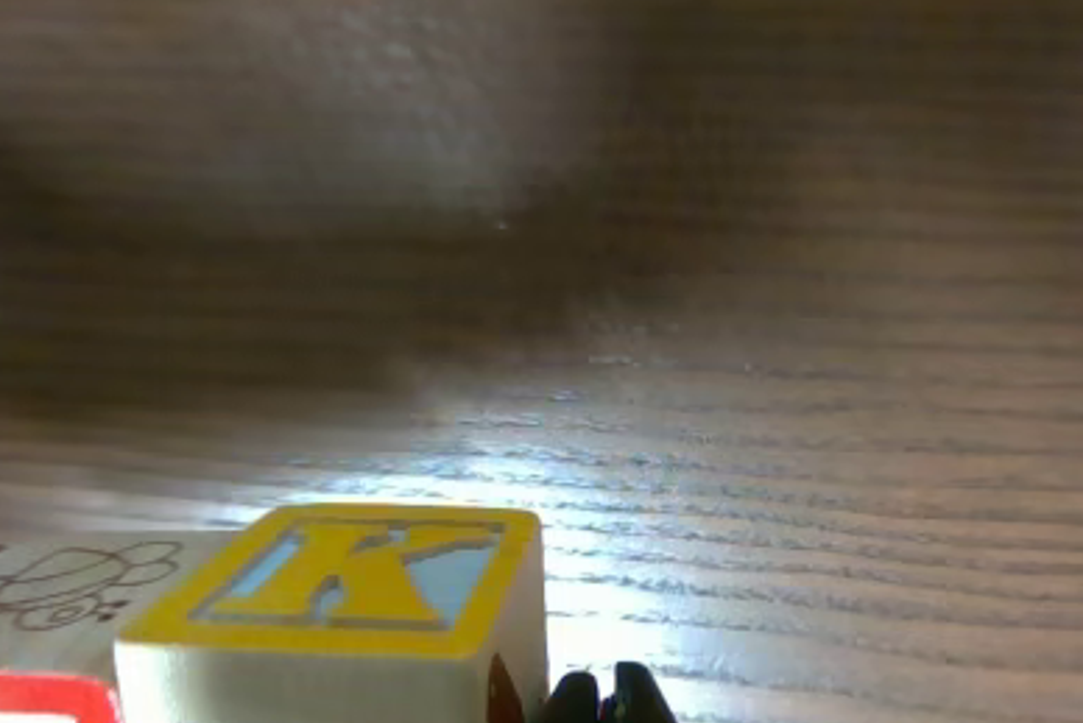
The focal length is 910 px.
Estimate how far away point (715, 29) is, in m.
0.130
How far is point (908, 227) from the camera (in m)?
0.135
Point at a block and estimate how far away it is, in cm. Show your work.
Location: (330, 668)
Opposite edges: (127, 713), (526, 713)
Span in the image = 526 - 127 = 399 px
Real span: about 3.4 cm
Distance = focal length * real span / span in the image = 910 * 3.4 / 399 = 7.8 cm
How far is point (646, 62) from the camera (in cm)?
13.1
